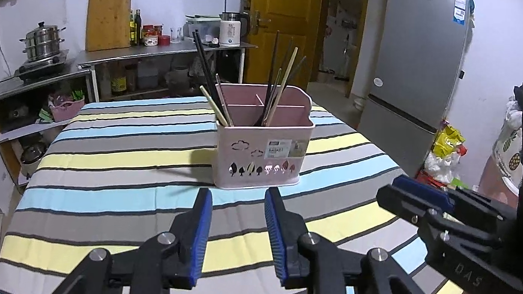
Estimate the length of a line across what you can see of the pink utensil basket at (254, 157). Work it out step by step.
Actual size ≈ 13.8 cm
Opposite edges: (217, 135), (310, 139)
Apparent size = √((310 − 217)² + (139 − 135)²) = 93 px
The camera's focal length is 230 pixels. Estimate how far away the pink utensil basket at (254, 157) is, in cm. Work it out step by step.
Distance = focal length × actual size ÷ apparent size = 230 × 13.8 ÷ 93 = 34.1 cm
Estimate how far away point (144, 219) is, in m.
0.282
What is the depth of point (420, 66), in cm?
87.1
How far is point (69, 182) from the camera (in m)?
0.309
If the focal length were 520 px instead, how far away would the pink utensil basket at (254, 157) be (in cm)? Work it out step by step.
Distance = focal length × actual size ÷ apparent size = 520 × 13.8 ÷ 93 = 77.2 cm
